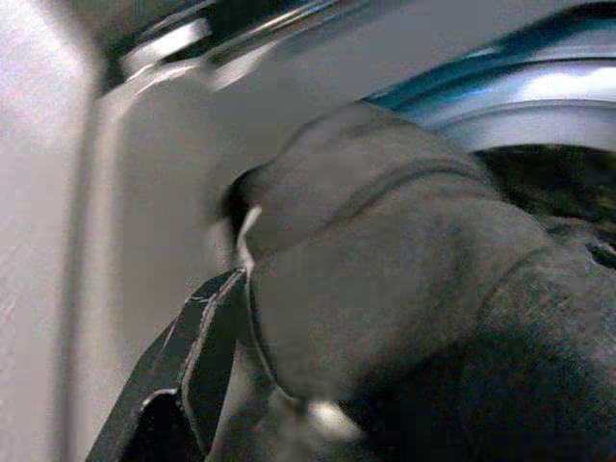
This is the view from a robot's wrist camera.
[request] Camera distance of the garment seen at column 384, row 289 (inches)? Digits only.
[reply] 4.3
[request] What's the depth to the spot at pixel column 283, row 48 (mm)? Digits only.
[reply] 225
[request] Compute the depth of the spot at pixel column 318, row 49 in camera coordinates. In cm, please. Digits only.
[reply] 23.1
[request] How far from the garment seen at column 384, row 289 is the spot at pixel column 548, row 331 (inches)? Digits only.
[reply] 1.7
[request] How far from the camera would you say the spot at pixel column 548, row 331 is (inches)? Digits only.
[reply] 2.9
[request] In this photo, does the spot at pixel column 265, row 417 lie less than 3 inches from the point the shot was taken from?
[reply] No.
